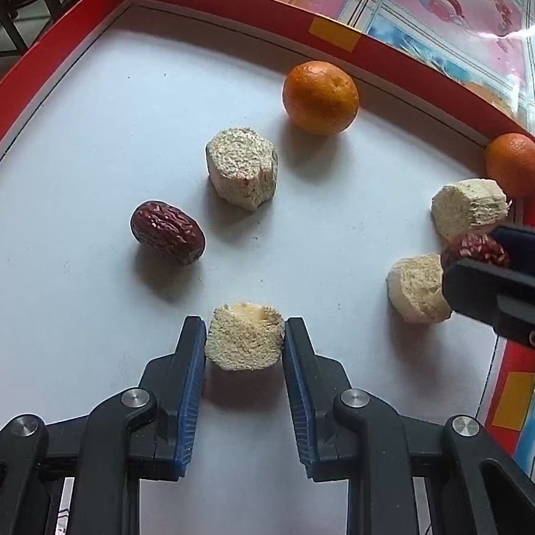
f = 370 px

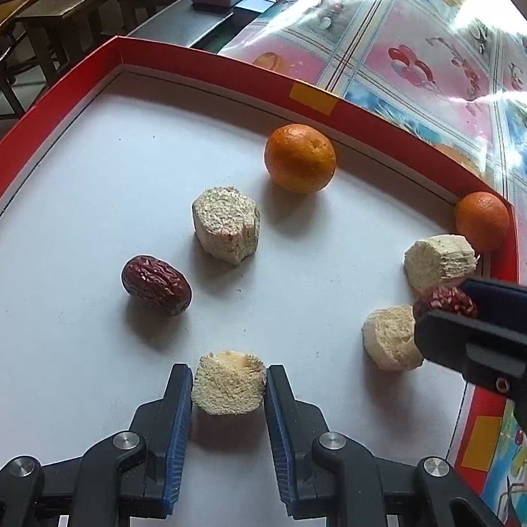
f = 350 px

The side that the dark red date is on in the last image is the left.
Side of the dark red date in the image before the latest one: left.
